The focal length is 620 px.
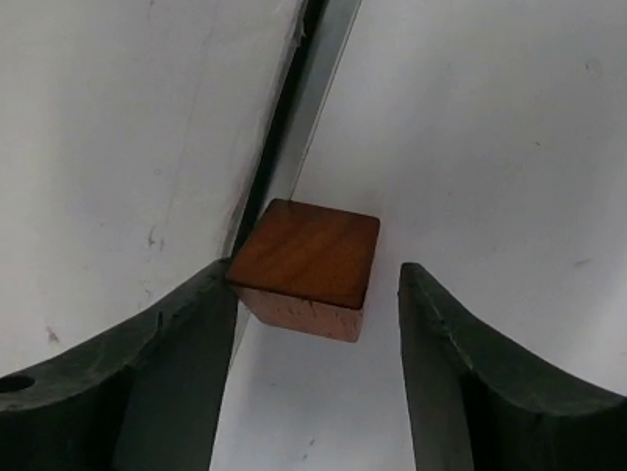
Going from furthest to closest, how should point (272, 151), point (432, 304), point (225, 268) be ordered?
point (272, 151) → point (225, 268) → point (432, 304)

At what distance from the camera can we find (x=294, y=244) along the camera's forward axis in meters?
0.146

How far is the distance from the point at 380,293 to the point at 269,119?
0.191 ft

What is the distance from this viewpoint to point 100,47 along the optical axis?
15.1cm

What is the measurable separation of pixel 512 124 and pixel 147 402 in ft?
0.340

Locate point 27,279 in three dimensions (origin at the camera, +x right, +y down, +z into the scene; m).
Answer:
(-0.087, 0.013, 0.191)

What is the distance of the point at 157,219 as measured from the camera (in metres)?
0.171

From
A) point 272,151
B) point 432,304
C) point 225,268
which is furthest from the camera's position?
point 272,151

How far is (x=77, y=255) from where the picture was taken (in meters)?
0.183

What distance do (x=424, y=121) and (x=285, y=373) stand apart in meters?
0.092

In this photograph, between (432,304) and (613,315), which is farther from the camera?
(613,315)

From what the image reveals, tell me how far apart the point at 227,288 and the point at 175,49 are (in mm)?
59

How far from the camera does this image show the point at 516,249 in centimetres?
15.9

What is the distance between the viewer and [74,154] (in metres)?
0.167

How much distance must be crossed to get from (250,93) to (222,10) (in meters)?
0.020

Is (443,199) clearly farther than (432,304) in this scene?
Yes

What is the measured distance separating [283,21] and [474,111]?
50 millimetres

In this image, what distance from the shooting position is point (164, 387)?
9.5 centimetres

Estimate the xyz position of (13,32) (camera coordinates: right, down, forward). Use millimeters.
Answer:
(-76, -51, 155)

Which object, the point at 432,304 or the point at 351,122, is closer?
the point at 432,304

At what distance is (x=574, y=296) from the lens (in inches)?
6.38

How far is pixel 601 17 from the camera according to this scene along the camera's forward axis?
130mm

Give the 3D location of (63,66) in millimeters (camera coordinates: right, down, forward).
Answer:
(-64, -43, 156)
